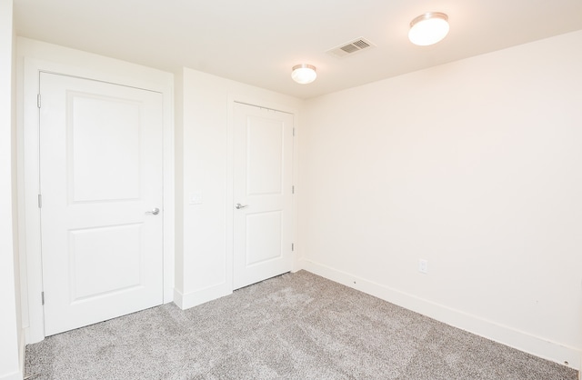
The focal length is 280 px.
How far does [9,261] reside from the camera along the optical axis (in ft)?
5.30

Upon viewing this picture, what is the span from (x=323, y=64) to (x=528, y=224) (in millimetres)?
2054

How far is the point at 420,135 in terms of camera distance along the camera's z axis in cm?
262

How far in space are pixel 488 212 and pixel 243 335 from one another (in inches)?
87.0

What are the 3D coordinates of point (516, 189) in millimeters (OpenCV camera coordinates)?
(1707, -3, 2107)

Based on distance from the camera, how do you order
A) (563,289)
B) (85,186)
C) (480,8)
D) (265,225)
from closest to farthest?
(480,8) → (563,289) → (85,186) → (265,225)

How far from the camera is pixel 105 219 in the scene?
2404 millimetres

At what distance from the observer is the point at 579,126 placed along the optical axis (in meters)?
1.87

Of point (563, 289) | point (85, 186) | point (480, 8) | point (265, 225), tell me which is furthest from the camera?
point (265, 225)

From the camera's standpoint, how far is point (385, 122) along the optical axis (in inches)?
113

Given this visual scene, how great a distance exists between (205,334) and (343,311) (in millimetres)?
1266

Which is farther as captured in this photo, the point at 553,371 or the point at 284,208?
the point at 284,208

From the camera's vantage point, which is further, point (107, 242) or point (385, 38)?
point (107, 242)

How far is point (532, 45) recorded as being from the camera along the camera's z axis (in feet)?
6.62

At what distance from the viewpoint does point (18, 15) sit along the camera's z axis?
5.73 ft

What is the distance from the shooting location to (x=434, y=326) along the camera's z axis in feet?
7.90

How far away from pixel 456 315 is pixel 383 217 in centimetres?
105

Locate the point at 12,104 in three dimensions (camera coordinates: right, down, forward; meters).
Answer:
(-1.69, -0.52, 1.70)

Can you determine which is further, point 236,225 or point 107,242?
point 236,225

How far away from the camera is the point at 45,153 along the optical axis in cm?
213

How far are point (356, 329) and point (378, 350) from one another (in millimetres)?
295

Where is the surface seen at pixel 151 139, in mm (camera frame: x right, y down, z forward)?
(-1313, -475, 2625)

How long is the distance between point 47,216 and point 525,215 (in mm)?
3632
